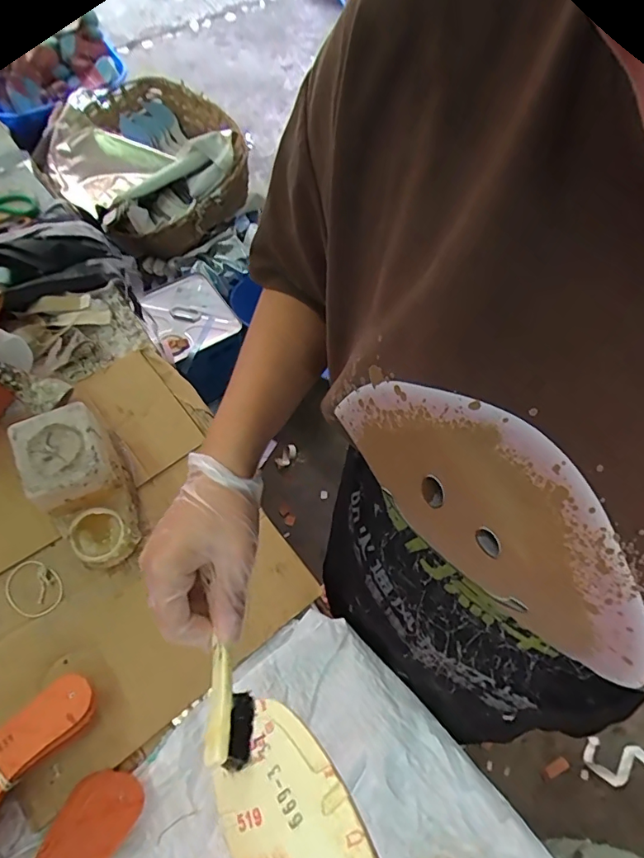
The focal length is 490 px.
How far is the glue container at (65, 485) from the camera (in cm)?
67.5
